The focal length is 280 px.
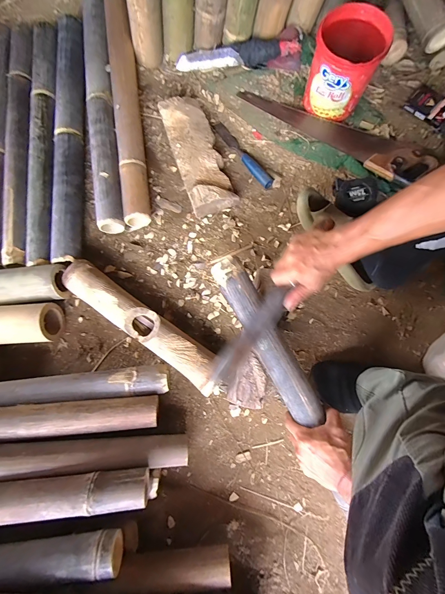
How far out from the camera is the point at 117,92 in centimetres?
65.1

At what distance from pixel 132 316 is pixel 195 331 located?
0.454 ft

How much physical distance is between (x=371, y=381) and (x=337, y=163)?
1.597ft

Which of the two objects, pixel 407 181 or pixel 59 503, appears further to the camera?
pixel 407 181

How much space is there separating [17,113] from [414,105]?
3.107 feet

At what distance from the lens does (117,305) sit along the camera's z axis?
1.860ft

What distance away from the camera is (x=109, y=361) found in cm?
60.2

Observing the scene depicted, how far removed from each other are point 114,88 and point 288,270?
617 millimetres

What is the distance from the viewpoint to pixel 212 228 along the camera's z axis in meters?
0.65

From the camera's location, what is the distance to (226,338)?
1.960ft

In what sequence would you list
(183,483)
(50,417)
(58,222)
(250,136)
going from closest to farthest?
(50,417)
(183,483)
(58,222)
(250,136)

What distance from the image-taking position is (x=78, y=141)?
0.67 meters

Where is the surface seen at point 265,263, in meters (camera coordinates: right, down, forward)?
(0.097, -0.075, 0.619)

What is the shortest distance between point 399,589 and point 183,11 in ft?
3.20

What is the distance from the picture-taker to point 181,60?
2.355ft

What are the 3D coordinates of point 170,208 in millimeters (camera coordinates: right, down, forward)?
(-126, -214, 669)

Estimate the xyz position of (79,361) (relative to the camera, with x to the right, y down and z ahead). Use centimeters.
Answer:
(-31.1, 14.0, 60.0)

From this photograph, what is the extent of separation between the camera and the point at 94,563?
411 millimetres

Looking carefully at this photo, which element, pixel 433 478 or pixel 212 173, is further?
pixel 212 173

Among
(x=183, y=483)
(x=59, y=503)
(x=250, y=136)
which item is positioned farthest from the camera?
(x=250, y=136)

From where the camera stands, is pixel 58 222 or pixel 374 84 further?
pixel 374 84

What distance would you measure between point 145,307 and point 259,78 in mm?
634

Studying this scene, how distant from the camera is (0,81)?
0.69m
